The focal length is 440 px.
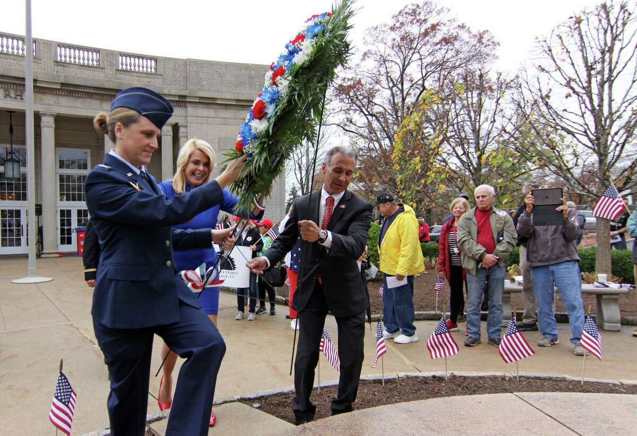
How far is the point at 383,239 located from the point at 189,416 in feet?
15.5

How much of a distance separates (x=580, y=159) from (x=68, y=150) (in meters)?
22.6

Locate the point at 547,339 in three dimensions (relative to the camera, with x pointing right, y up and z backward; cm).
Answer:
(317, -168, -607)

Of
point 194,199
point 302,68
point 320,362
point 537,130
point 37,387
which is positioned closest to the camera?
point 194,199

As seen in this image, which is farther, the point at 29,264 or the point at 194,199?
the point at 29,264

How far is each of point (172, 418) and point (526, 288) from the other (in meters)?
6.33

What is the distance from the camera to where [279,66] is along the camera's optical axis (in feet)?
9.66

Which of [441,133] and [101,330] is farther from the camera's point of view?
[441,133]

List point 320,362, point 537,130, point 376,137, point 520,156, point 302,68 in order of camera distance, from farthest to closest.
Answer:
1. point 376,137
2. point 520,156
3. point 537,130
4. point 320,362
5. point 302,68

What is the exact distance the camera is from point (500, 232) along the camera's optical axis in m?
6.34

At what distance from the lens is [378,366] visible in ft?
17.0

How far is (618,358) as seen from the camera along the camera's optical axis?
5559 millimetres

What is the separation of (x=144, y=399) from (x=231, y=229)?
3.91 feet

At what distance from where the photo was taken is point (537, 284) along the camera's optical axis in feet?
20.4

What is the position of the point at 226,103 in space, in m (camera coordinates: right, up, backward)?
(-4.59, 5.75, -21.97)

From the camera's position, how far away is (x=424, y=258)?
51.6ft

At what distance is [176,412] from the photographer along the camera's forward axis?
234 cm

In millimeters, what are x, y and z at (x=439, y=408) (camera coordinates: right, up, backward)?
(903, -1421, -3273)

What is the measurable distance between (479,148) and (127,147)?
46.9ft

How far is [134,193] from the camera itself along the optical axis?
229 centimetres

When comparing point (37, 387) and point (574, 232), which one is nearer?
point (37, 387)

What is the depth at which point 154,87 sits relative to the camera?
69.1ft

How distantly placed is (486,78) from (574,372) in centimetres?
1332
